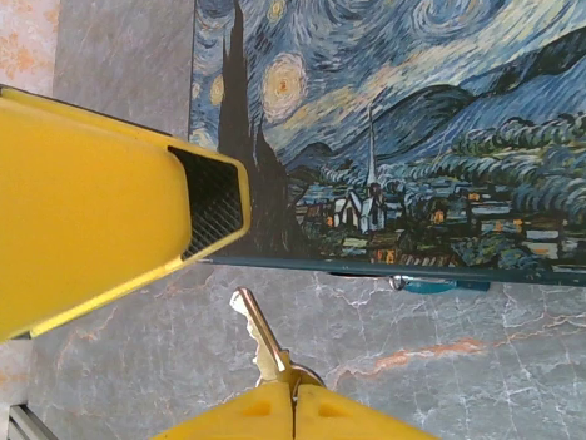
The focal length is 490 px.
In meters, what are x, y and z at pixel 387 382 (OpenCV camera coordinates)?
(0.042, 0.072, 0.215)

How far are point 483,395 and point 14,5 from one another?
72.9 cm

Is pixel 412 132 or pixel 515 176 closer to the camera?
pixel 515 176

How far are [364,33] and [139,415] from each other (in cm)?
34.6

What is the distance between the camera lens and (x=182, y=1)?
0.38 m

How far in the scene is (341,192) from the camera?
143mm

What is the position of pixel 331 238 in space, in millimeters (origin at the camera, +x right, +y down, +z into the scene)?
(11, 6, 144)

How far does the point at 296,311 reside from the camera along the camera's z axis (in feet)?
0.86

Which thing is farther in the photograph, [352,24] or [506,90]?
[352,24]

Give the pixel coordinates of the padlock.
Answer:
[438, 283]

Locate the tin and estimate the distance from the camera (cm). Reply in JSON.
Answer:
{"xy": [455, 92], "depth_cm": 11.8}

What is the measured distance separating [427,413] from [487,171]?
0.13 meters

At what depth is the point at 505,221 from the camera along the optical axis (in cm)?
10.7

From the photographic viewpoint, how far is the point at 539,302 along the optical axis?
0.17 metres

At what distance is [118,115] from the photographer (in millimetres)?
454

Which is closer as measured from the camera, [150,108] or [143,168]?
[143,168]

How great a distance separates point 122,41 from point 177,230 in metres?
0.45

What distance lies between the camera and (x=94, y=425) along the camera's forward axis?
0.45 meters

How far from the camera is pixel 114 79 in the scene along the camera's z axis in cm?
46.8

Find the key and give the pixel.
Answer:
(261, 331)
